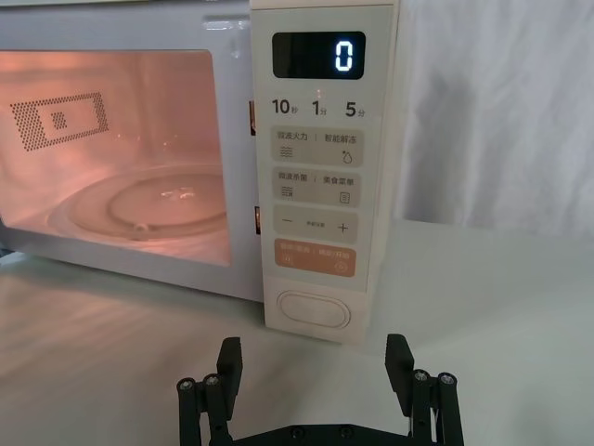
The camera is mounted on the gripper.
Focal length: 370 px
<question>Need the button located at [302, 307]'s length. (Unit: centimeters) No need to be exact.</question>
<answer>6 cm, roughly.</answer>
